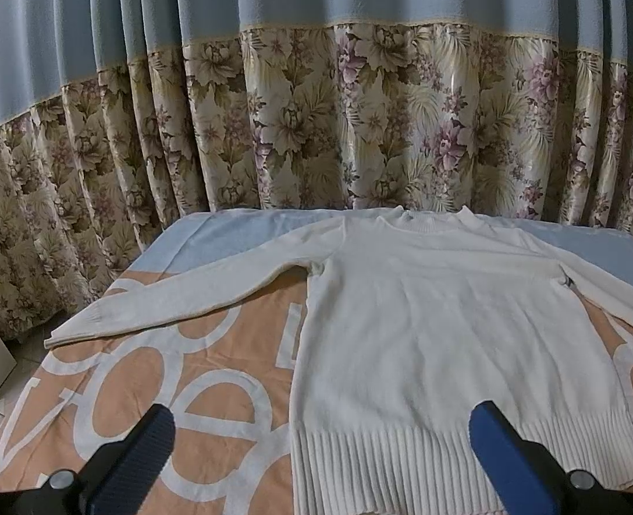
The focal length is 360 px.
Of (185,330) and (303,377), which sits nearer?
(303,377)

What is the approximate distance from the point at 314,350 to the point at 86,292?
1277 millimetres

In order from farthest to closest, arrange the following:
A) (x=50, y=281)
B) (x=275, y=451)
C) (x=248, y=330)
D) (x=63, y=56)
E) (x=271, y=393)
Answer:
1. (x=50, y=281)
2. (x=63, y=56)
3. (x=248, y=330)
4. (x=271, y=393)
5. (x=275, y=451)

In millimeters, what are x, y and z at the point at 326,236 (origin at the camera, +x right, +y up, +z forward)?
(17, 36, 602)

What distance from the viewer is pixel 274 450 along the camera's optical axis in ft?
0.893

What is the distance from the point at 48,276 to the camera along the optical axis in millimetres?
1244

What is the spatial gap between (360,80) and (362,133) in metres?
0.129

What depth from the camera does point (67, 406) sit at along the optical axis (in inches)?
12.00

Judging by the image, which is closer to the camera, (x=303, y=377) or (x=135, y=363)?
(x=303, y=377)

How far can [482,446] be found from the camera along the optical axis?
0.310 feet

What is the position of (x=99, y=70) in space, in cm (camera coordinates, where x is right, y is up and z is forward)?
(-56.9, 51.6, 73.0)

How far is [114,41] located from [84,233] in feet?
2.280

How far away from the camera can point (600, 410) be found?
249mm

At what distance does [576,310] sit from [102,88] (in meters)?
1.120

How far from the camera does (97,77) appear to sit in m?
0.796

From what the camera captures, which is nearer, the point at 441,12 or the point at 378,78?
the point at 441,12

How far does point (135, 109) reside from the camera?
79.2cm

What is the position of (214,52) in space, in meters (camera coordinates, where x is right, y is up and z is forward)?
(-0.250, 0.520, 0.767)

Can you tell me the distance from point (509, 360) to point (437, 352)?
0.266 ft

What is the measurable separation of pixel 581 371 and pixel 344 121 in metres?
0.712

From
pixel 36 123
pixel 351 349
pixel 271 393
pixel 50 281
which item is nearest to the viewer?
pixel 271 393

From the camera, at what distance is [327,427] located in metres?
0.284

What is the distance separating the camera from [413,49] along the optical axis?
72.9 cm
